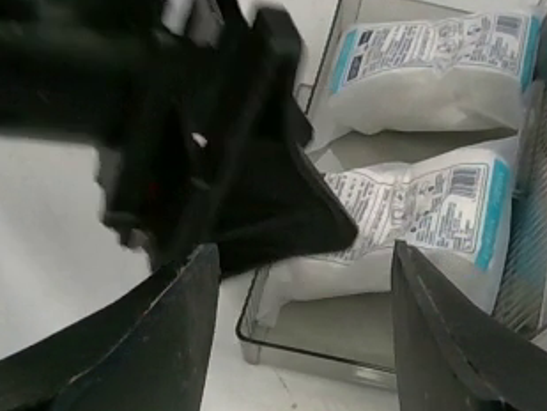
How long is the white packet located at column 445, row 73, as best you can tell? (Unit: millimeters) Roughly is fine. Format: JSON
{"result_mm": 117}
